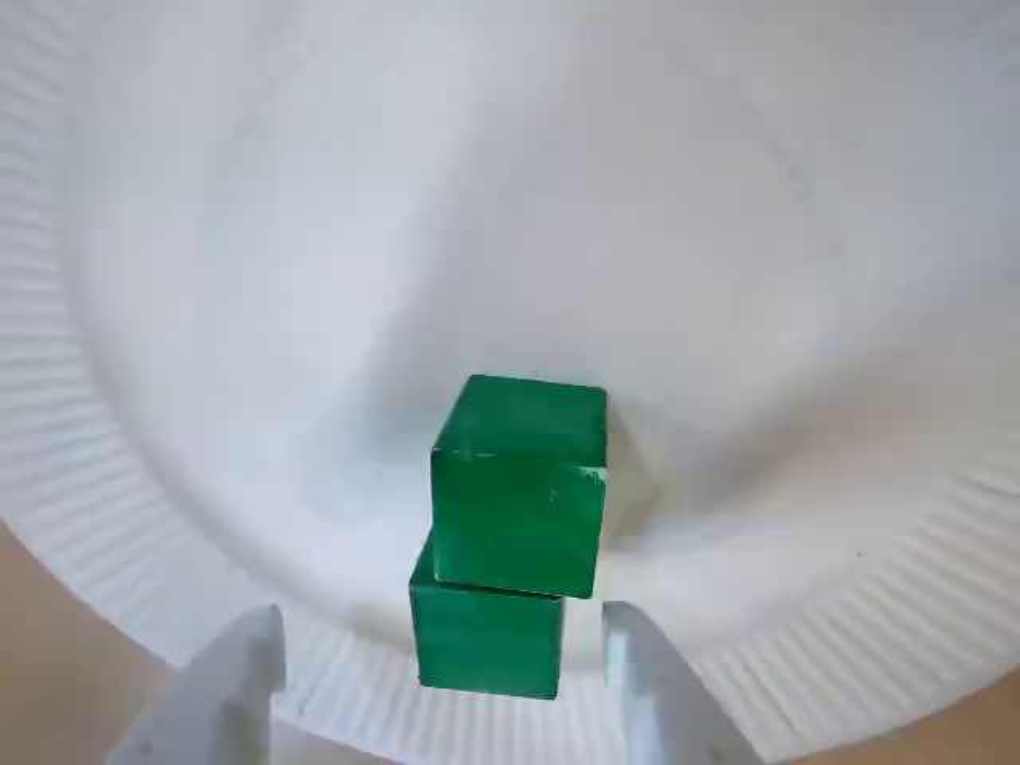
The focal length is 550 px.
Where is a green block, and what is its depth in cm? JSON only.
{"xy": [518, 453], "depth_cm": 6.8}
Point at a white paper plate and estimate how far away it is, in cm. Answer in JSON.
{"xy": [289, 215], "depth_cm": 8.1}
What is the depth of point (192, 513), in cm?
11.0
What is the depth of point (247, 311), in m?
0.089
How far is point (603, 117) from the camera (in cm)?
7.0
